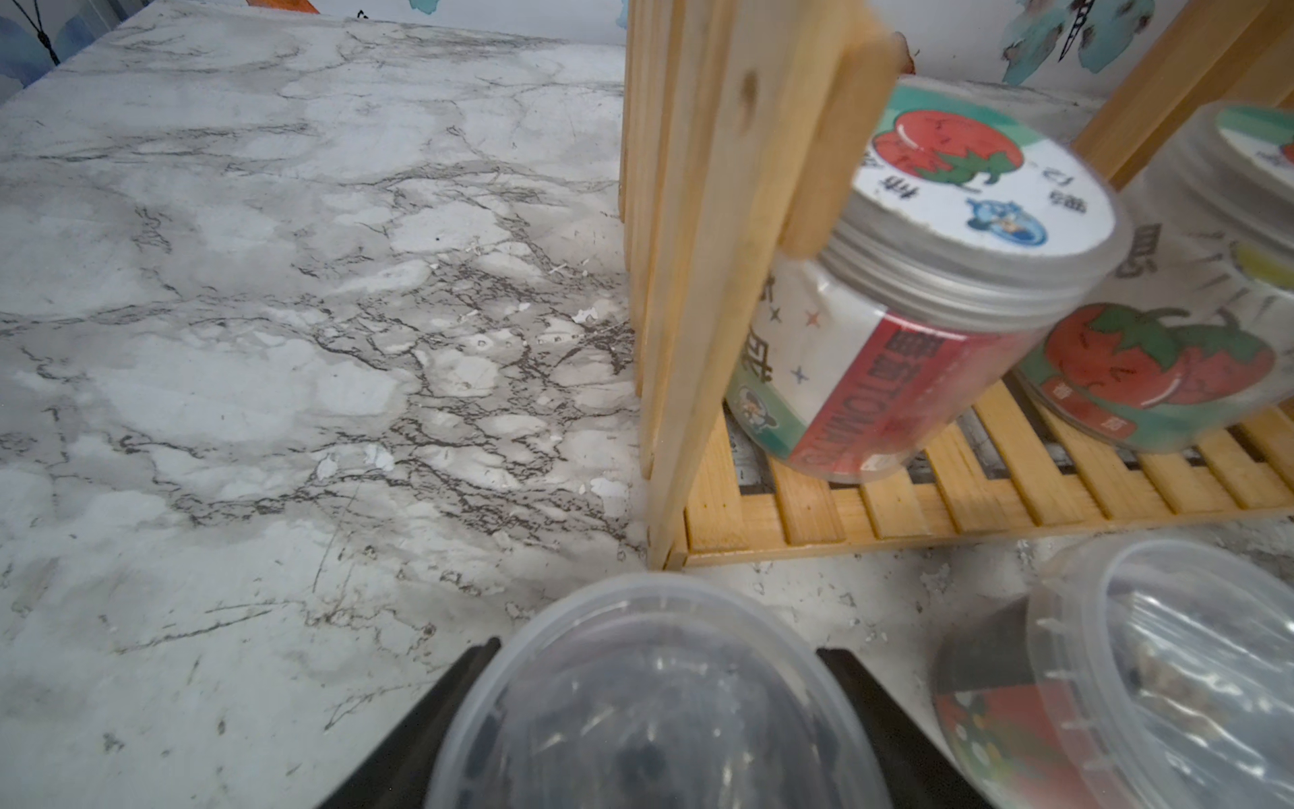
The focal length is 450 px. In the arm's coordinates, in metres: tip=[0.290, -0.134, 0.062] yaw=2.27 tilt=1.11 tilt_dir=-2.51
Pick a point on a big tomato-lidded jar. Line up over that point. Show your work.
Big tomato-lidded jar: at (981, 231)
Spot straight below the gripper: (632, 699)
Gap right in the image ≈ 0.062 m
Gap up in the image ≈ 0.067 m
Image right, in the arm's axes = (cos(yaw), sin(yaw)) = (cos(2.27), sin(2.27)) = (-0.644, 0.765)
Image up, in the arm's axes = (-sin(yaw), cos(yaw)) = (-0.765, -0.644)
Move = gap right × image right + gap up × image up = 0.062 × (-0.644, 0.765) + 0.067 × (-0.765, -0.644) = (-0.091, 0.004) m
New position = tip + move = (0.290, -0.134) + (-0.091, 0.004) = (0.199, -0.130) m
Distance to move = √((-0.091)² + 0.004²) = 0.091 m
Lined up before the move (within 0.02 m)? 0.091 ≥ 0.02, so no
